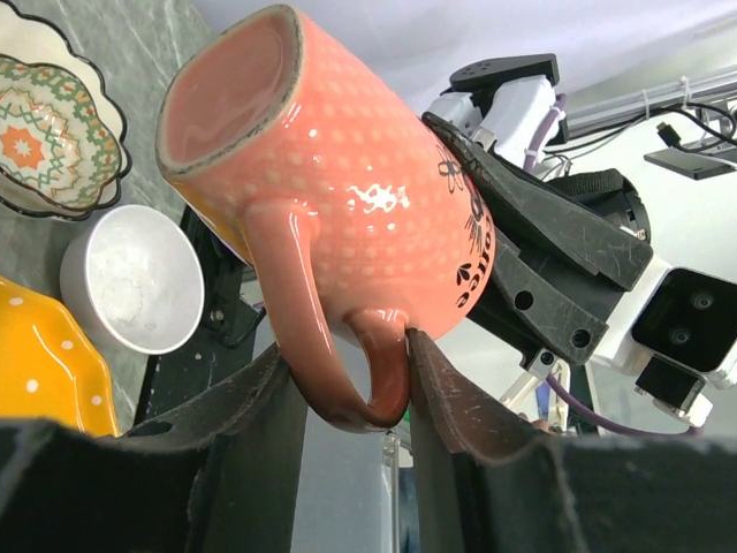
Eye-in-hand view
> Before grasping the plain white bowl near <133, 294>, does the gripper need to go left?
Yes.
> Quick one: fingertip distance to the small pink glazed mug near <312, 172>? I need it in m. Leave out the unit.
0.061
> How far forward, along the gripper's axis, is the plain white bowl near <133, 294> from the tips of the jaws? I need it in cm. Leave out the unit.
16.1
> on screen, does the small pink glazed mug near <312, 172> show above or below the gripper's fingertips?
Above.
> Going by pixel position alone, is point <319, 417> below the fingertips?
Yes.
